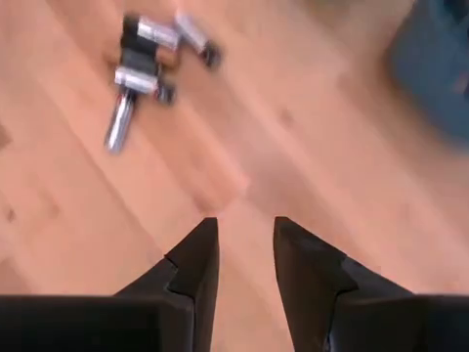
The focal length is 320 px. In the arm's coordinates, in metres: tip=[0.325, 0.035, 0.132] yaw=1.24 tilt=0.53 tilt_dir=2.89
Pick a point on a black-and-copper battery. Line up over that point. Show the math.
Black-and-copper battery: at (127, 97)
Going straight down, the gripper lands at: (235, 233)
Offset right in the picture ≈ -0.083 m
Offset up in the picture ≈ 0.105 m
Picture right, in the arm's axes = (cos(yaw), sin(yaw)) = (cos(1.24), sin(1.24)) = (0.325, 0.946)
Picture up, in the arm's axes = (-sin(yaw), cos(yaw)) = (-0.946, 0.325)
Move = offset right × picture right + offset up × picture up = -0.083 × (0.325, 0.946) + 0.105 × (-0.946, 0.325) = (-0.126, -0.044) m
Target = tip + move = (0.325, 0.035) + (-0.126, -0.044) = (0.199, -0.009) m
Distance to move = √((-0.126)² + (-0.044)²) = 0.133 m
Already lined up (within 0.02 m)? 0.133 ≥ 0.02, so no
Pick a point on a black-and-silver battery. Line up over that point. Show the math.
Black-and-silver battery: at (145, 83)
Going straight down, the gripper lands at: (235, 233)
Offset right in the picture ≈ -0.070 m
Offset up in the picture ≈ 0.115 m
Picture right, in the arm's axes = (cos(yaw), sin(yaw)) = (cos(1.24), sin(1.24)) = (0.325, 0.946)
Picture up, in the arm's axes = (-sin(yaw), cos(yaw)) = (-0.946, 0.325)
Move = offset right × picture right + offset up × picture up = -0.070 × (0.325, 0.946) + 0.115 × (-0.946, 0.325) = (-0.132, -0.029) m
Target = tip + move = (0.325, 0.035) + (-0.132, -0.029) = (0.193, 0.006) m
Distance to move = √((-0.132)² + (-0.029)²) = 0.135 m
Already lined up (within 0.02 m)? 0.135 ≥ 0.02, so no
